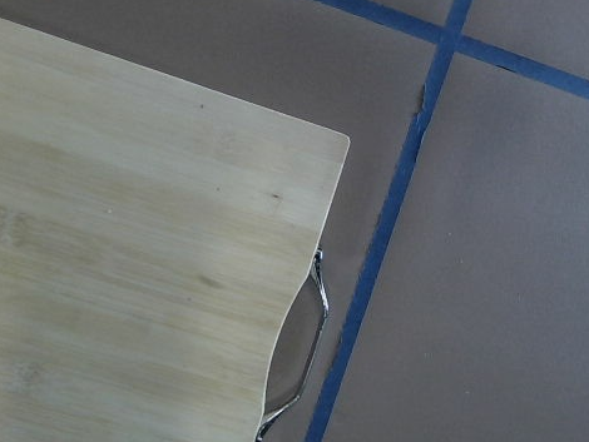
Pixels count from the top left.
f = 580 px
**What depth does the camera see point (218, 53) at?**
32.4 cm

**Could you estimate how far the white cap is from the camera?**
can't see any white cap

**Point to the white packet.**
not visible

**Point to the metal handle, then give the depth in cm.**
(311, 356), 33.8 cm

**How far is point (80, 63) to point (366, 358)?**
22.7 cm

